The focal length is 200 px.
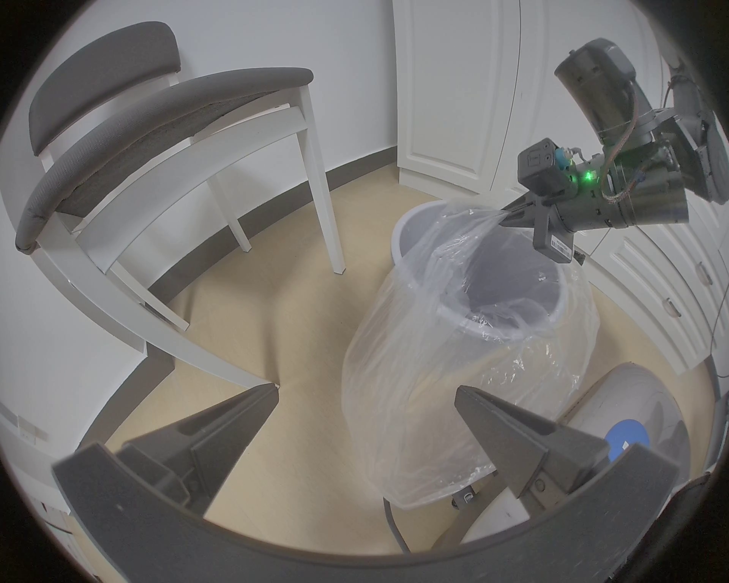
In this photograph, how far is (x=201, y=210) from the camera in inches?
19.02

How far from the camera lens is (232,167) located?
48.7 centimetres

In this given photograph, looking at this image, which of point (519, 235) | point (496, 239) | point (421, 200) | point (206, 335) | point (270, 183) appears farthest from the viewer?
point (421, 200)

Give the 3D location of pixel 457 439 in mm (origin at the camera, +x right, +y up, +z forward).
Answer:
(162, -257, 273)

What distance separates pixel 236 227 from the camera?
542 millimetres

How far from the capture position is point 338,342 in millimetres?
409

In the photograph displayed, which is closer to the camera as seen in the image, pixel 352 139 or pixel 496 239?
pixel 496 239

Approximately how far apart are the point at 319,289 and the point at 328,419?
0.304 m

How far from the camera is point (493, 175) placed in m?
0.506

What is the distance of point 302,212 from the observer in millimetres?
738

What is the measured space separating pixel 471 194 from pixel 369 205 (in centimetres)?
38.7

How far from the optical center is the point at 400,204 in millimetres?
715

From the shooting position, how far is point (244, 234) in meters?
0.579

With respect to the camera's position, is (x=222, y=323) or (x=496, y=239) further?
(x=222, y=323)

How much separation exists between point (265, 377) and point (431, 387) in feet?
1.105

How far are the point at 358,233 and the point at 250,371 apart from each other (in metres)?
0.500

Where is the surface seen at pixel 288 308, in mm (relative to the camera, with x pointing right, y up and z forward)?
(-189, -40, 469)

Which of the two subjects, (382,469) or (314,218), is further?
(314,218)

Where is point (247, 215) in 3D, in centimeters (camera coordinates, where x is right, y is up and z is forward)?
(-41.6, 27.4, 61.0)

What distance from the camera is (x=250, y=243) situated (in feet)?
2.119

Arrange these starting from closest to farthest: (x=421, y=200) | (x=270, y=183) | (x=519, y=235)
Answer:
(x=519, y=235) → (x=270, y=183) → (x=421, y=200)

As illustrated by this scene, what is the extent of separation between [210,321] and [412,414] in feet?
1.828

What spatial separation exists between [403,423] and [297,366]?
234mm
